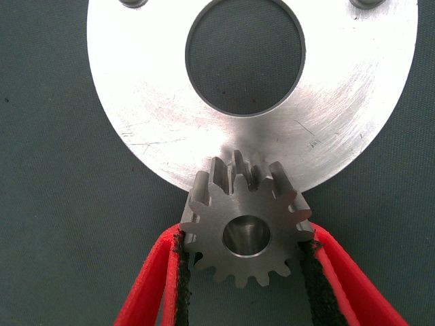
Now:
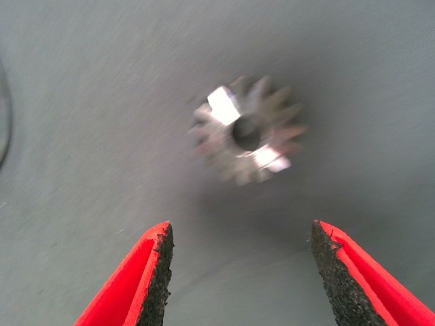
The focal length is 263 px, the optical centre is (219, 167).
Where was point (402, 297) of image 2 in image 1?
on the gripper
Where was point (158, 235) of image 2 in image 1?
on the gripper
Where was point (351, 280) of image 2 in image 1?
on the gripper
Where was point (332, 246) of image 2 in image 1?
on the gripper
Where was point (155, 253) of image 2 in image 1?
on the gripper
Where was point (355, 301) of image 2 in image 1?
on the gripper
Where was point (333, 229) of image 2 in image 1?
on the gripper
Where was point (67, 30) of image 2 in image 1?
out of view
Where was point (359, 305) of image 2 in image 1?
on the gripper
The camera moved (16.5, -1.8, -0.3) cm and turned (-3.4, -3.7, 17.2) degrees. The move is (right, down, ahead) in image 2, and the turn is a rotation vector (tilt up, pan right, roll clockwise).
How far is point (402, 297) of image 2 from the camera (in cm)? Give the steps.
In image 1: it moves with the camera, so can't triangulate
Depth ~ 6.0 cm
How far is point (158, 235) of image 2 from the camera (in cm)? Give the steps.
In image 1: it moves with the camera, so can't triangulate
Depth ~ 8.1 cm
